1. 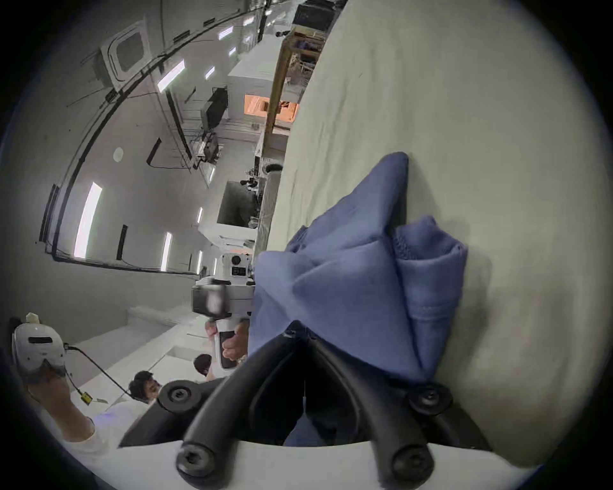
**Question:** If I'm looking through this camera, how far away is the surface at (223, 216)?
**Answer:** approx. 6.92 metres

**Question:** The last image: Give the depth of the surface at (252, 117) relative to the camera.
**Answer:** approx. 6.27 metres

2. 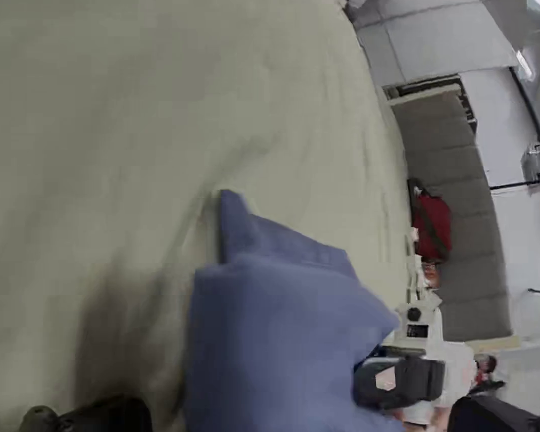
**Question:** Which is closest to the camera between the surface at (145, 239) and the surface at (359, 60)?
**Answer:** the surface at (145, 239)

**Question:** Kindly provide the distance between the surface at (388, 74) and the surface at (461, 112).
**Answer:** approx. 1.82 metres

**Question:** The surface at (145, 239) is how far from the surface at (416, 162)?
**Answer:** approx. 1.24 metres

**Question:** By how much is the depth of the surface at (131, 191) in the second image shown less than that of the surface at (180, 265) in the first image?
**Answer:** 6.03 metres

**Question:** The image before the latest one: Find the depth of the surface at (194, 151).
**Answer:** approx. 5.49 metres

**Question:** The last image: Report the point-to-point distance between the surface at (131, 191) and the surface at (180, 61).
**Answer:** approx. 0.06 metres

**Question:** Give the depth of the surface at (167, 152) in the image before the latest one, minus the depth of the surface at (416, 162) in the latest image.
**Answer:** 3.24 metres

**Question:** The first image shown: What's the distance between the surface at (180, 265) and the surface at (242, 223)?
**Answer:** approx. 3.15 metres

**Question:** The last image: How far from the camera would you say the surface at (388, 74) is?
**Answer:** approx. 2.57 metres

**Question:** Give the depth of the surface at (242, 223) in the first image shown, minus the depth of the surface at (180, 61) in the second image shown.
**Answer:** 6.99 metres

